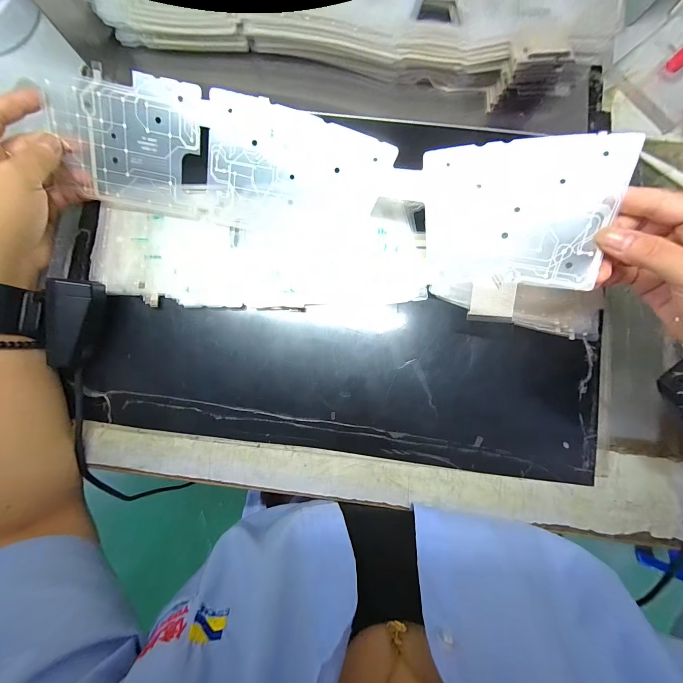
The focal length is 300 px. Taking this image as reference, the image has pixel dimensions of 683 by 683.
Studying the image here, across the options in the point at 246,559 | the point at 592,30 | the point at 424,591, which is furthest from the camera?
the point at 592,30

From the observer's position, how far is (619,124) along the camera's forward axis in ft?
0.985

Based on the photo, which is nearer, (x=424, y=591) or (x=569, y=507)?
(x=424, y=591)

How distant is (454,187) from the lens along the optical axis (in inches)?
9.19

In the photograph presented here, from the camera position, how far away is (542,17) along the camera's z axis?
256 millimetres

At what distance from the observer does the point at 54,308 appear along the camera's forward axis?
0.768ft

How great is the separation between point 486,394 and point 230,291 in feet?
0.817

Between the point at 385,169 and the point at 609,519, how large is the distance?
0.353 metres

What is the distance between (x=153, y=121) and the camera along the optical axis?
9.81 inches

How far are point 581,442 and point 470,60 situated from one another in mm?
352

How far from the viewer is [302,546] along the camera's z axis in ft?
0.684

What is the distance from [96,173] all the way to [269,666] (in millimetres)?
374

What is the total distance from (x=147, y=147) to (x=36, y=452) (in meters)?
0.261

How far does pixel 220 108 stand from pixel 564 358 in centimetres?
36.7

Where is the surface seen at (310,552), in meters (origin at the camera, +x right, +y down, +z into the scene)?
(-0.021, 0.144, 0.203)

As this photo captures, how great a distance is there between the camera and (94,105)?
9.55 inches

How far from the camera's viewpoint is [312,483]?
0.261 metres

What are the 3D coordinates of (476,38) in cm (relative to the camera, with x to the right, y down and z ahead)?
(11.7, -26.3, 25.9)

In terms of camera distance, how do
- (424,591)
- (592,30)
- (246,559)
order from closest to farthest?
(424,591) < (246,559) < (592,30)

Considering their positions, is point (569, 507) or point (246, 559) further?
point (569, 507)

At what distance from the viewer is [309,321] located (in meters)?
0.271

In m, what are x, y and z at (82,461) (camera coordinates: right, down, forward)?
(-0.225, 0.104, 0.259)

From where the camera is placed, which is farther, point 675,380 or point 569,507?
point 569,507
